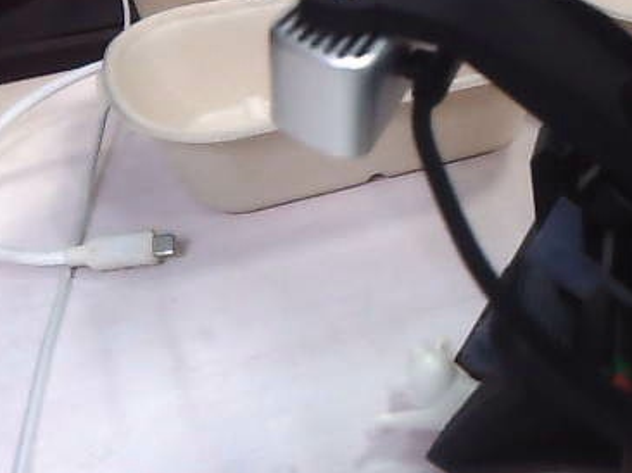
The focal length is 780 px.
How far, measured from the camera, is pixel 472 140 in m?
0.321

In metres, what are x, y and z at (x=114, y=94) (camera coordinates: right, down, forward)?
(-0.074, -0.053, 0.306)

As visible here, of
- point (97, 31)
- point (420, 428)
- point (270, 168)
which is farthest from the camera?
point (97, 31)

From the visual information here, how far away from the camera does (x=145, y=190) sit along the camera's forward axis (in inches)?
13.37

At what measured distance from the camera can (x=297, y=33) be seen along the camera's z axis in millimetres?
155

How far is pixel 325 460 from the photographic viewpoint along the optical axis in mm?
227

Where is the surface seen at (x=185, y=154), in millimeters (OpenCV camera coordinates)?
(-46, -29, 288)

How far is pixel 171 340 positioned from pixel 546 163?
143 mm

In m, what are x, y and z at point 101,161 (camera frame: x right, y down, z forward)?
(-0.093, -0.033, 0.360)

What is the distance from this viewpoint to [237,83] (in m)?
0.371

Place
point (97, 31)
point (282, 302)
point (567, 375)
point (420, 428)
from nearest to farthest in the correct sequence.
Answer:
point (567, 375) < point (420, 428) < point (282, 302) < point (97, 31)

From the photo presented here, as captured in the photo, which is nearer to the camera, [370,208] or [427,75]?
[427,75]

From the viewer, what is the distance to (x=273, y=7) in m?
0.360

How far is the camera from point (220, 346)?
0.875 ft

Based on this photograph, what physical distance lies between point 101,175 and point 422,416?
189 mm

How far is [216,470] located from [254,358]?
42 millimetres

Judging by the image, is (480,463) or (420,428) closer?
(480,463)

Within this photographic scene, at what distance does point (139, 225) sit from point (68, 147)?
7.2 cm

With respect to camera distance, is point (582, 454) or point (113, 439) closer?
point (582, 454)

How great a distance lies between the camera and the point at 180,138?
280 mm

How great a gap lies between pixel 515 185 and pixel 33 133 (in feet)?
0.729

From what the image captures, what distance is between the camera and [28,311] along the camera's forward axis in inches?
11.44

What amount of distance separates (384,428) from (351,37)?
126 mm
